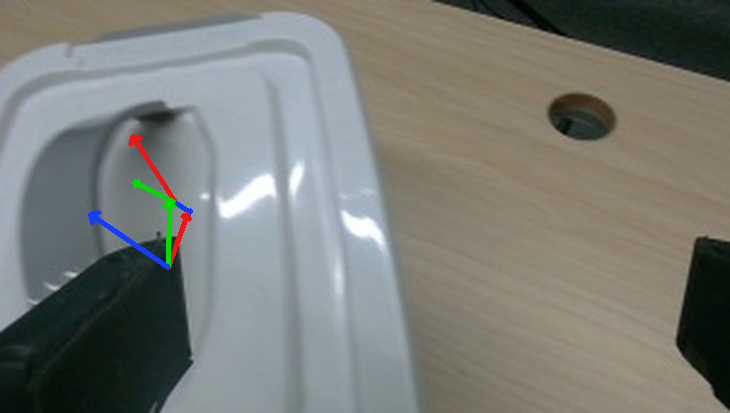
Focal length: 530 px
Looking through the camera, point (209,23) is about 26.9cm away.
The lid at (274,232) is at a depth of 19.8cm.
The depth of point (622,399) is 25.9cm.
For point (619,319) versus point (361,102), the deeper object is point (619,319).
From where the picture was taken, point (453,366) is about 27.6cm away.
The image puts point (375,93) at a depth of 41.3cm.
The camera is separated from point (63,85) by 25.4cm.
